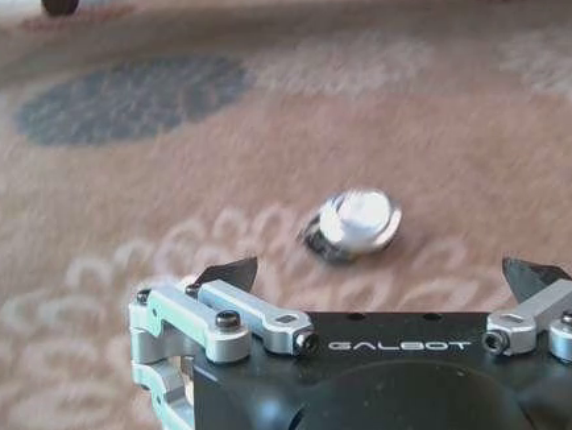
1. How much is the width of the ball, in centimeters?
7.6 centimetres
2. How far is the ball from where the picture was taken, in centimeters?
42.4 centimetres
